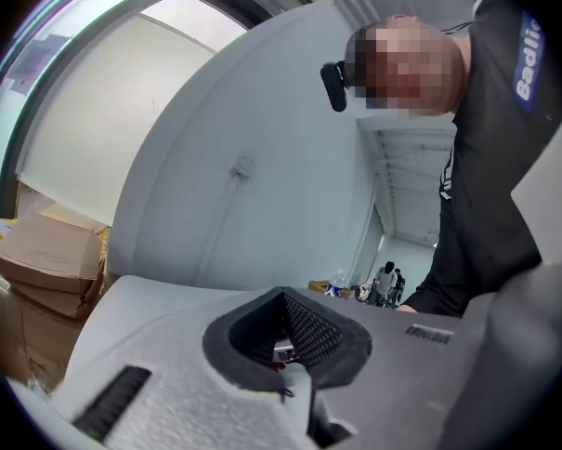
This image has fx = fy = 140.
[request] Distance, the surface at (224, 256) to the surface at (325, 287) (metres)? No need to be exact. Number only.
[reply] 0.48
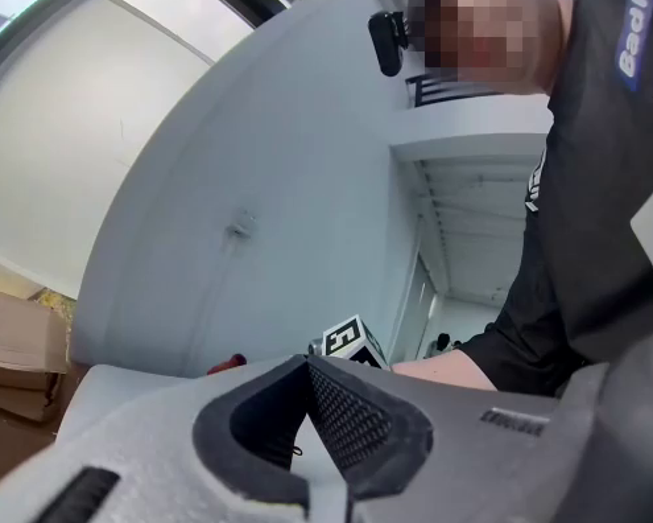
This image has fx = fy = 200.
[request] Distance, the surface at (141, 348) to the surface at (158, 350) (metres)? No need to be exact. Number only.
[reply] 0.05
